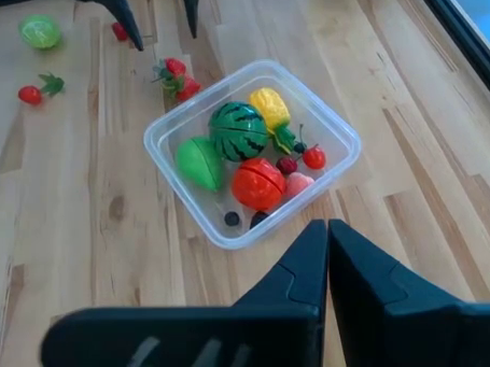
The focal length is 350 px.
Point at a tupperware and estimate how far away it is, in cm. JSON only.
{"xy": [252, 153], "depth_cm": 36.9}
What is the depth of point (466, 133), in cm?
41.5
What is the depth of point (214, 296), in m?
0.34
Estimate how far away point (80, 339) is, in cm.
3.7
